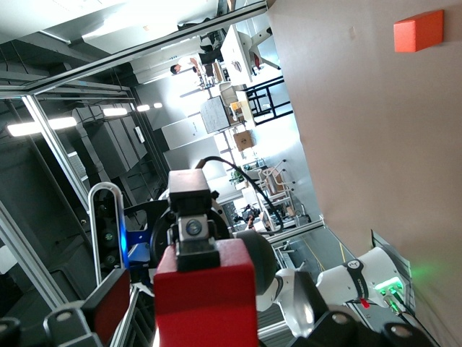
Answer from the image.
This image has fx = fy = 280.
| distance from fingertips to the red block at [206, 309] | 0.030 m |
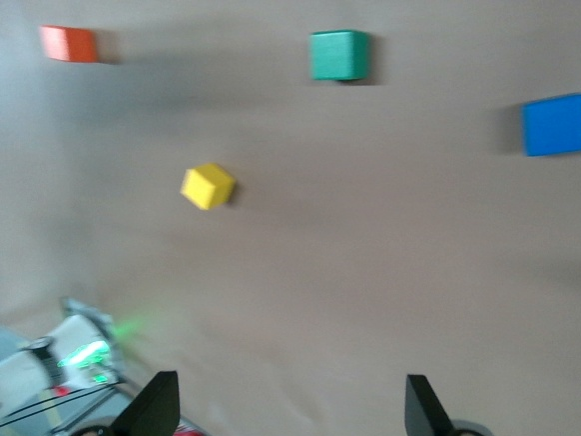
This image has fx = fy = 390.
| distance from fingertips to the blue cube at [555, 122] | 0.337 m |
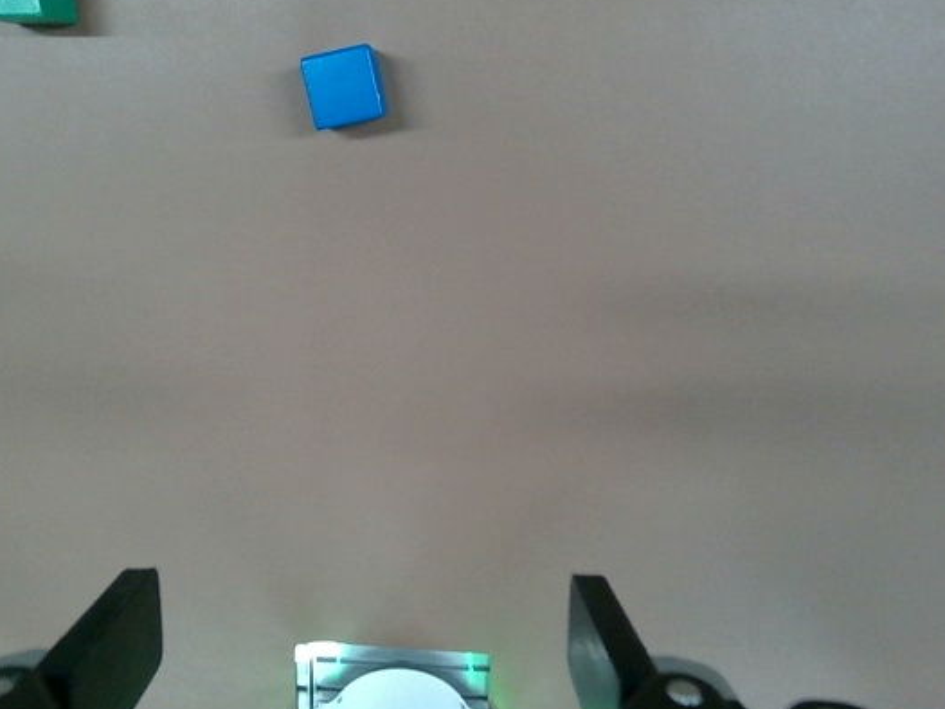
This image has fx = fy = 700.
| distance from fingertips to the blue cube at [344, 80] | 0.394 m |
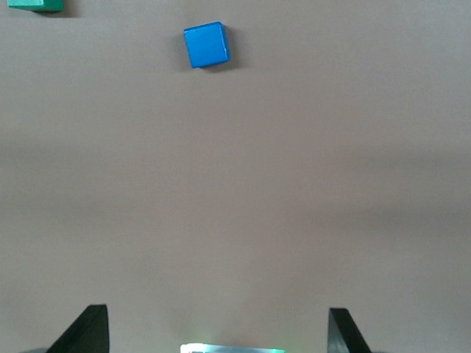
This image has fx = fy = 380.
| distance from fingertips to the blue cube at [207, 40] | 0.395 m |
